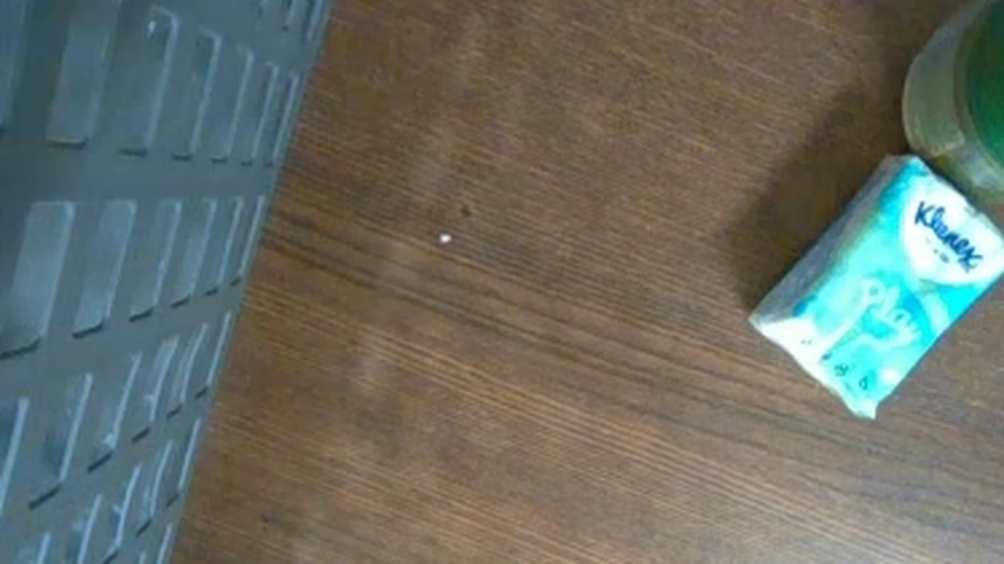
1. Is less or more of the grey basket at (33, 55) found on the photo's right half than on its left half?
less
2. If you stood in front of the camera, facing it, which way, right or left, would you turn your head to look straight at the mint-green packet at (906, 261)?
left
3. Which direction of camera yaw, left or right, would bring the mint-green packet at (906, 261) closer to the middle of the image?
right
